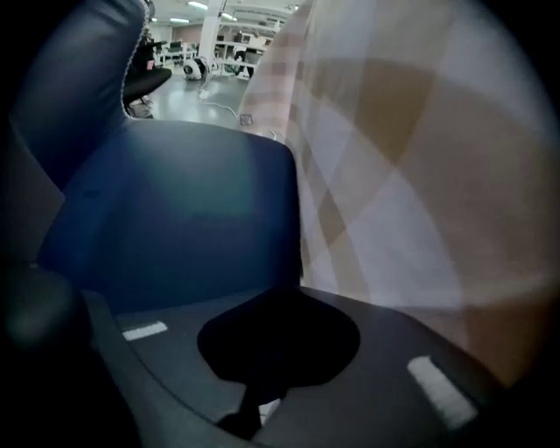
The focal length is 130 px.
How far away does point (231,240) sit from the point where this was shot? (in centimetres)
12.7 centimetres.
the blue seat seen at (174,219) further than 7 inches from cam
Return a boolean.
False
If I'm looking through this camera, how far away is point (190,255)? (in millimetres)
106 millimetres.
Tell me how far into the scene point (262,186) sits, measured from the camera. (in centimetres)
16.6 centimetres.
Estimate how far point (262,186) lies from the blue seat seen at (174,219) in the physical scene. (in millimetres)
108 millimetres.
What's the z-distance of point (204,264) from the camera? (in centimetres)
10.9 centimetres.
